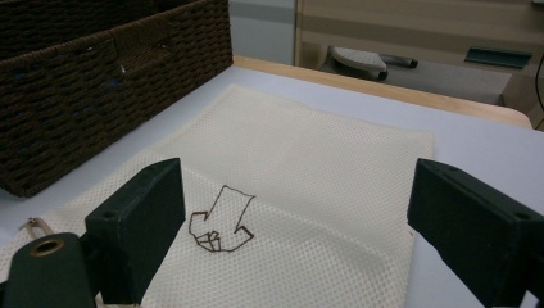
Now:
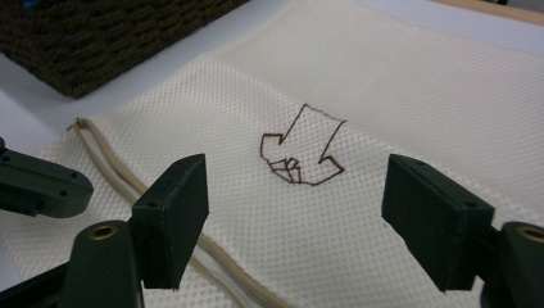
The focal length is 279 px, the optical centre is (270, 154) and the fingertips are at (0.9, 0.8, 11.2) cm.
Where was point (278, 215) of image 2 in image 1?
[200, 280]
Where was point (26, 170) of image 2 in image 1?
out of view
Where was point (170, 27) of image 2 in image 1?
[116, 127]
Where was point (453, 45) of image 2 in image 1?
[341, 125]
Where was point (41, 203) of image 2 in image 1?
out of view
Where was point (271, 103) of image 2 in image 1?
[198, 186]
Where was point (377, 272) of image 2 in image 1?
out of view
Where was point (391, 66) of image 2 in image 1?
[294, 145]
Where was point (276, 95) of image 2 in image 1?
[202, 179]
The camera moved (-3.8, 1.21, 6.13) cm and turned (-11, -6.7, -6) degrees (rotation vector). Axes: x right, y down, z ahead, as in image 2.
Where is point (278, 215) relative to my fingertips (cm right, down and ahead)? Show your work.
Match in image 1: (200, 280)
Lens distortion: small
Without the rotation = (200, 280) rotated by (11, 6.7, 6) degrees = (228, 212)
Disparity in x = 228 - 278 = -50 px
Pixels from centre = 228 - 270 = -42 px
Depth = (focal length × move right - pixels from centre × move ahead) / disparity = (279 × (-3.8) - (-42) × 6.13) / (-50) = (-1060.2 - (-257.46)) / (-50) = -802.74 / (-50) = 16.1 cm
Right of the camera = (x - centre x) × depth / focal length = (278 - 270) × 16.1 / 279 = 0.5 cm
Down from the camera = (y - centre y) × depth / focal length = (215 - 154) × 16.1 / 279 = 3.5 cm
Offset = (right, down, depth) - fingertips = (0.5, 3.5, 16.1) - (0.9, 0.8, 11.2) = (-0.4, 2.7, 4.9) cm
Would closing now pinch that exact spot? no
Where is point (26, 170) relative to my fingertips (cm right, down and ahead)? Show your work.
Match in image 1: out of view, so can't triangulate
Depth ≈ 12.8 cm
Right of the camera = (x - centre x) × depth / focal length = (26 - 270) × 12.8 / 279 = -11.2 cm
Down from the camera = (y - centre y) × depth / focal length = (170 - 154) × 12.8 / 279 = 0.7 cm
Offset = (right, down, depth) - fingertips = (-11.2, 0.7, 12.8) - (0.9, 0.8, 11.2) = (-12.1, -0.1, 1.6) cm
Would closing now pinch that exact spot? no
